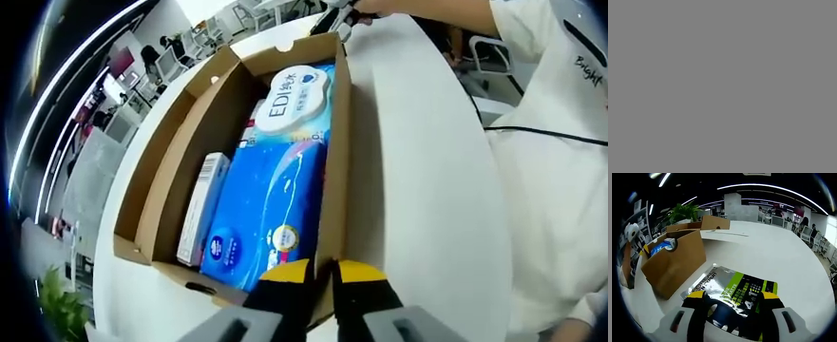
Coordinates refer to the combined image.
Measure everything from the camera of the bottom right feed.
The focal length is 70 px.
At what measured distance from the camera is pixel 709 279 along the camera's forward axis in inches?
5.61

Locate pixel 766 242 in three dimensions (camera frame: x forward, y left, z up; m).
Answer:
(0.304, -0.162, 0.075)

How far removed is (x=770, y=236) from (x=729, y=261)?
332 millimetres

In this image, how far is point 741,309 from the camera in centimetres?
9.0

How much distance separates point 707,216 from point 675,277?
15.4 cm

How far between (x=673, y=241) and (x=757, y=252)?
311mm

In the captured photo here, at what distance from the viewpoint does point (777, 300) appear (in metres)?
0.066

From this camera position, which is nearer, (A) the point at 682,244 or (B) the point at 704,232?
(A) the point at 682,244

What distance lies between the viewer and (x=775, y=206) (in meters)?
2.075

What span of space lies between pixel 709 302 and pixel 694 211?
82.4 cm

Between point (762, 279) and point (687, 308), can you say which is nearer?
point (687, 308)

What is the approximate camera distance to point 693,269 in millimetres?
165

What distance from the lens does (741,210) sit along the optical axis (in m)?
0.902

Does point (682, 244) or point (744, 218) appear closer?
point (682, 244)

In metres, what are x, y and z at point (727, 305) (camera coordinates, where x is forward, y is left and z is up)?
(0.096, 0.005, -0.071)

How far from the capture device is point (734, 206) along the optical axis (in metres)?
0.920

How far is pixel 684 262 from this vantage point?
0.439 ft
